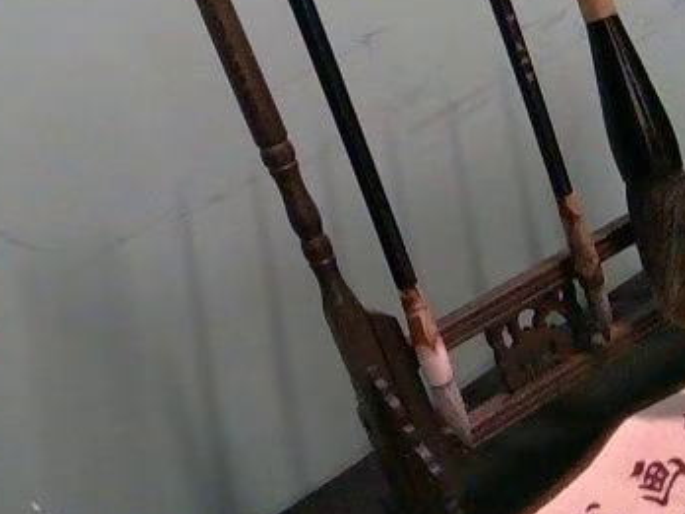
Query: Between the spot at (75, 339) and the spot at (678, 207), which is nearer the lens?
Result: spot at (678, 207)
Query: Which would the camera see as farther away: the spot at (615, 60) or the spot at (402, 36)?
Result: spot at (402, 36)
Query: Depth reading at the spot at (445, 52)? I need it in meters. Leave out the unit.
Result: 0.433
Query: How far away from the viewer does the spot at (575, 479) sit? I need it in meters. Leave out the unit.
Result: 0.285
Query: Find the distance between the spot at (445, 52) and the spot at (402, 36). I need it in meters. Leave out the unit.
Result: 0.029
